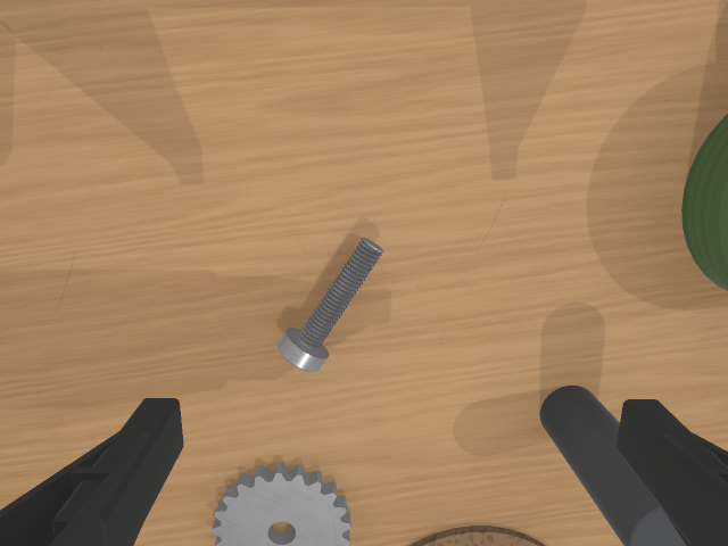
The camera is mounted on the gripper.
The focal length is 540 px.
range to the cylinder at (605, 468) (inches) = 7
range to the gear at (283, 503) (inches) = 9
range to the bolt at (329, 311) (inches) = 8
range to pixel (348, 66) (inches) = 7
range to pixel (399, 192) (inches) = 8
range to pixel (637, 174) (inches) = 8
